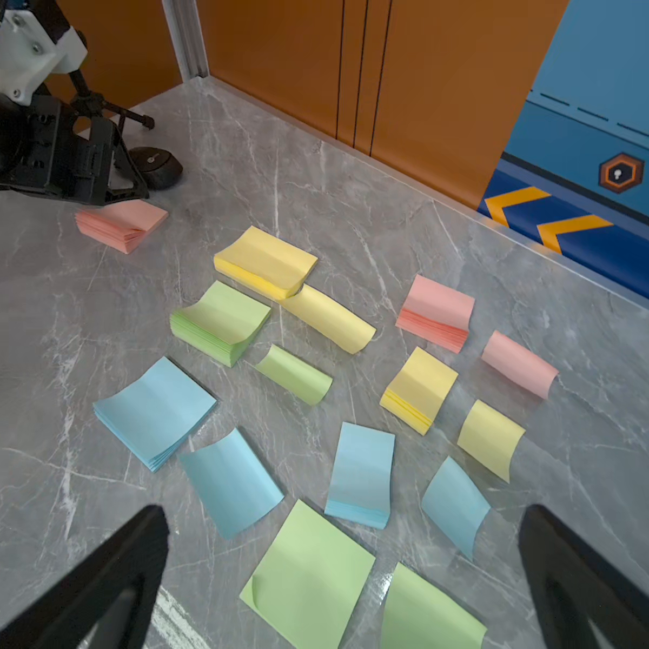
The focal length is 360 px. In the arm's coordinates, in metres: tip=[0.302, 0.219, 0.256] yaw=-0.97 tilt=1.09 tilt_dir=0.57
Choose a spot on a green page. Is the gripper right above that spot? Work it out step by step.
Green page: pixel (302, 589)
Where the gripper would land: (327, 574)
Offset right in the picture ≈ -0.019 m
Offset up in the picture ≈ -0.009 m
Picture right, in the arm's axes = (cos(yaw), sin(yaw)) = (cos(-0.97), sin(-0.97)) = (0.565, -0.825)
Picture up, in the arm's axes = (-sin(yaw), cos(yaw)) = (0.825, 0.565)
Move = offset right × picture right + offset up × picture up = -0.019 × (0.565, -0.825) + (-0.009) × (0.825, 0.565) = (-0.018, 0.011) m
Target = tip + move = (0.302, 0.219) + (-0.018, 0.011) = (0.284, 0.230) m
Distance to move = √((-0.018)² + 0.011²) = 0.021 m
Lined up (within 0.02 m)? 0.021 ≥ 0.02, so no
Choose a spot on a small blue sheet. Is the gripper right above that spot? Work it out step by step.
Small blue sheet: pixel (360, 483)
Where the gripper would land: (327, 574)
Offset right in the picture ≈ 0.026 m
Offset up in the picture ≈ 0.062 m
Picture right, in the arm's axes = (cos(yaw), sin(yaw)) = (cos(-0.97), sin(-0.97)) = (0.565, -0.825)
Picture up, in the arm's axes = (-sin(yaw), cos(yaw)) = (0.825, 0.565)
Move = offset right × picture right + offset up × picture up = 0.026 × (0.565, -0.825) + 0.062 × (0.825, 0.565) = (0.066, 0.014) m
Target = tip + move = (0.302, 0.219) + (0.066, 0.014) = (0.368, 0.233) m
Distance to move = √(0.066² + 0.014²) = 0.067 m
Lined up (within 0.02 m)? 0.067 ≥ 0.02, so no
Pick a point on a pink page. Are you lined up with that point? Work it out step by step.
Pink page: pixel (508, 357)
Where the gripper would land: (327, 574)
Offset right in the picture ≈ 0.192 m
Offset up in the picture ≈ 0.191 m
Picture right, in the arm's axes = (cos(yaw), sin(yaw)) = (cos(-0.97), sin(-0.97)) = (0.565, -0.825)
Picture up, in the arm's axes = (-sin(yaw), cos(yaw)) = (0.825, 0.565)
Move = offset right × picture right + offset up × picture up = 0.192 × (0.565, -0.825) + 0.191 × (0.825, 0.565) = (0.266, -0.050) m
Target = tip + move = (0.302, 0.219) + (0.266, -0.050) = (0.568, 0.169) m
Distance to move = √(0.266² + (-0.050)²) = 0.271 m
Lined up (within 0.02 m)? 0.271 ≥ 0.02, so no
